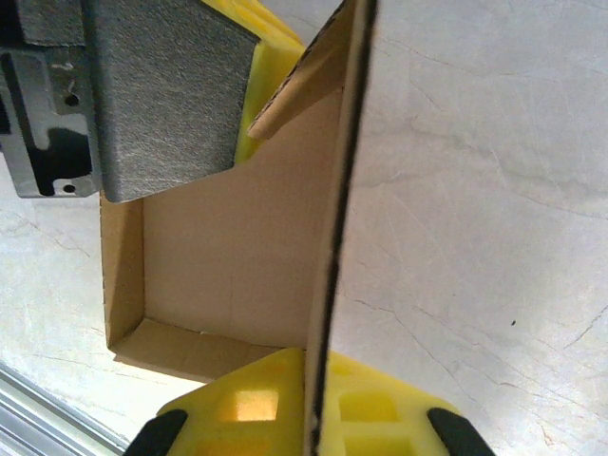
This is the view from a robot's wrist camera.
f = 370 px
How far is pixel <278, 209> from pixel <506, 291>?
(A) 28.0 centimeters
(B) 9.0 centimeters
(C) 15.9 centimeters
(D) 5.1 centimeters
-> (C)
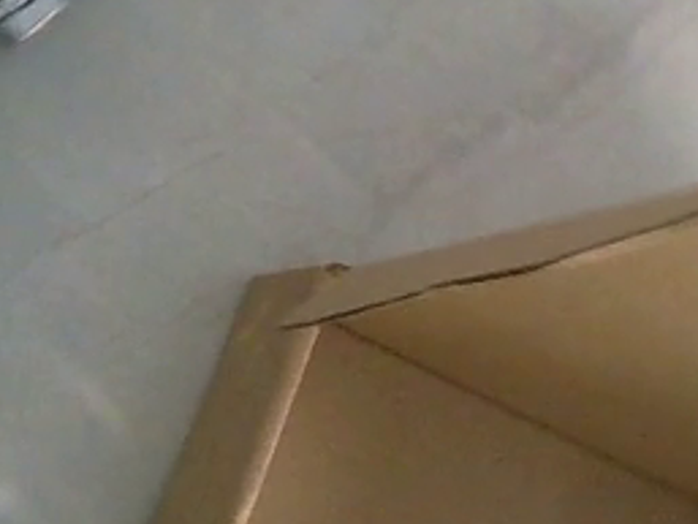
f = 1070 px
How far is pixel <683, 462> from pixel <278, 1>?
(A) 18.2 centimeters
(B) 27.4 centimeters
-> (A)
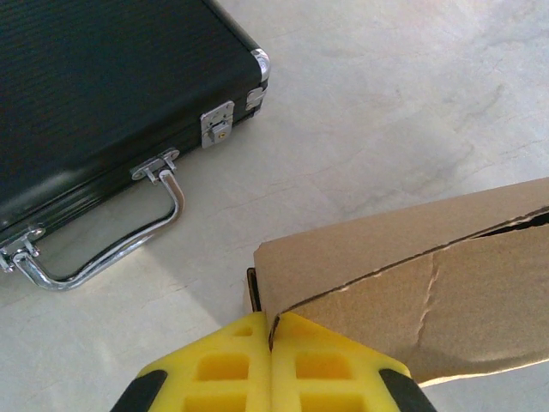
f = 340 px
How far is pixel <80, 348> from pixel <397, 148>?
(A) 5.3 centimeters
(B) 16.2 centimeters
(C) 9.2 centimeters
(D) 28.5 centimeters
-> (D)
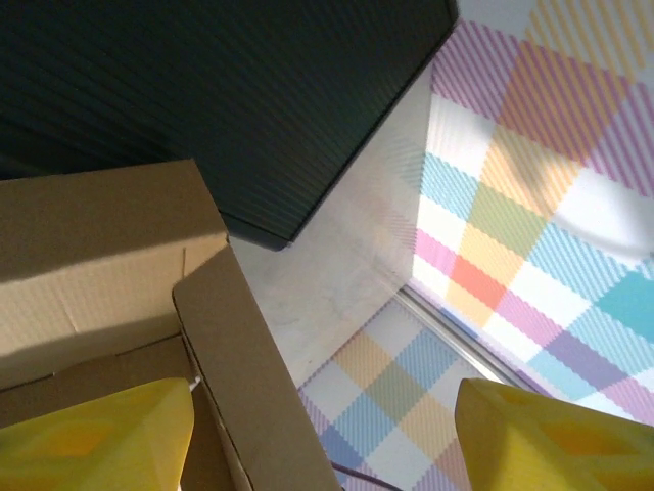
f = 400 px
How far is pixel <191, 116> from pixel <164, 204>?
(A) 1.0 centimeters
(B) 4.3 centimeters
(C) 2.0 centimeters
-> (B)
